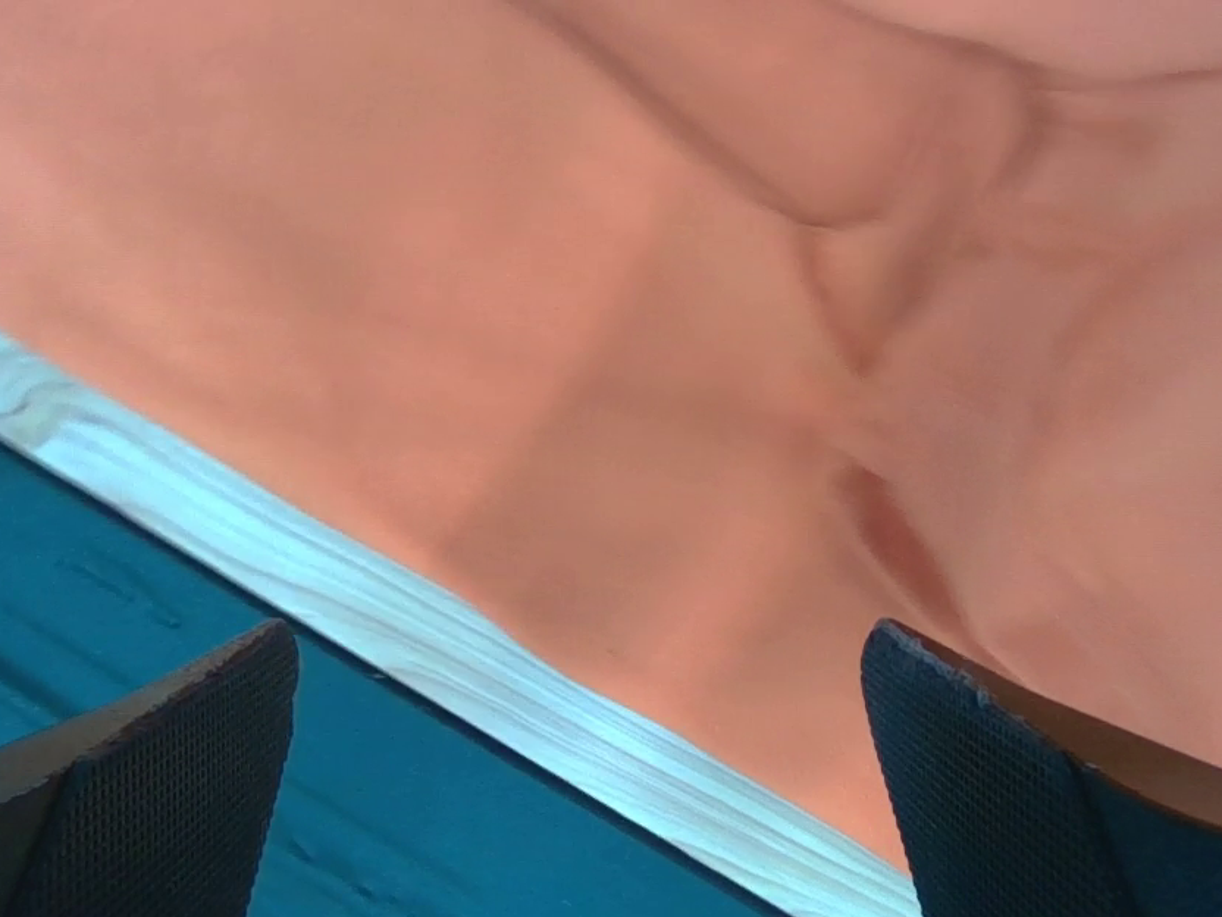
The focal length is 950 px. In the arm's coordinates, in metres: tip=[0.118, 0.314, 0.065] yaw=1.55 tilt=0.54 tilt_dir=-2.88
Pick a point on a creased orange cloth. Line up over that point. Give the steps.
Creased orange cloth: at (767, 321)
Spot straight below the gripper: (631, 516)
Error right in the image ≈ 0.026 m
Error up in the image ≈ 0.041 m
Image right, in the arm's axes = (cos(yaw), sin(yaw)) = (cos(1.55), sin(1.55)) = (0.021, 1.000)
Image up, in the arm's axes = (-sin(yaw), cos(yaw)) = (-1.000, 0.021)
Move = error right × image right + error up × image up = 0.026 × (0.021, 1.000) + 0.041 × (-1.000, 0.021) = (-0.040, 0.027) m
Target = tip + move = (0.118, 0.314) + (-0.040, 0.027) = (0.078, 0.341) m
Distance to move = √((-0.040)² + 0.027²) = 0.048 m
Lined up before the move (within 0.02 m)? 0.048 ≥ 0.02, so no
